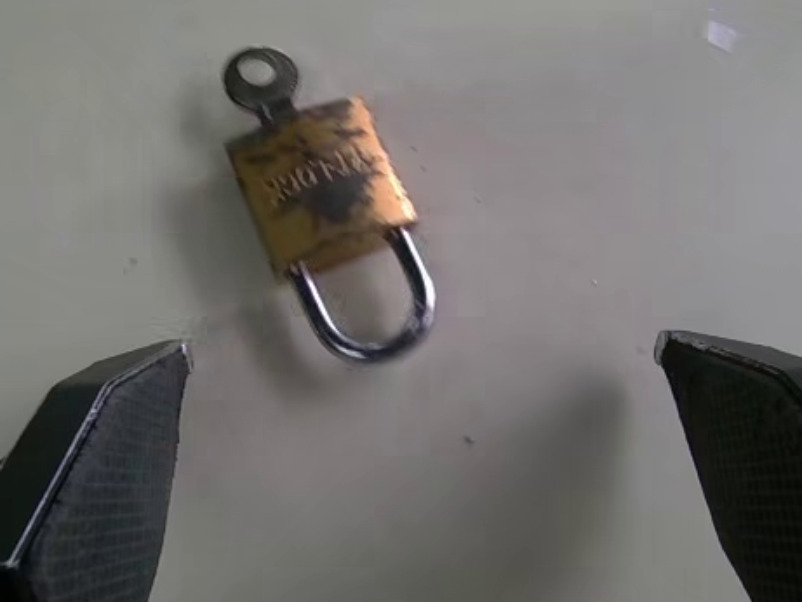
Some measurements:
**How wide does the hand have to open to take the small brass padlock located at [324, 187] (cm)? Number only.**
2.3

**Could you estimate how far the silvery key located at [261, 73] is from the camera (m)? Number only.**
0.116

